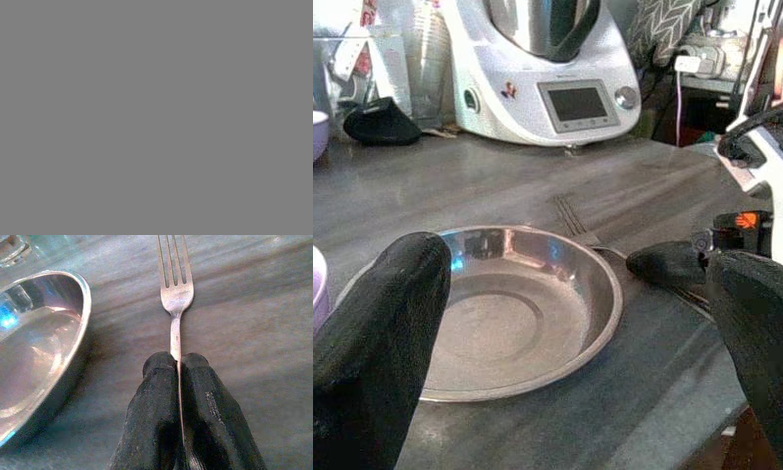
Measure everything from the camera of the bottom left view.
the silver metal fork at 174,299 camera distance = 5.0 inches.
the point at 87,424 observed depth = 3.9 inches.
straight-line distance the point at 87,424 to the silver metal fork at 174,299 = 3.5 inches.
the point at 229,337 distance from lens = 4.0 inches.
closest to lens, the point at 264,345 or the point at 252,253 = The point at 264,345.
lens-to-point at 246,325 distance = 4.0 inches.
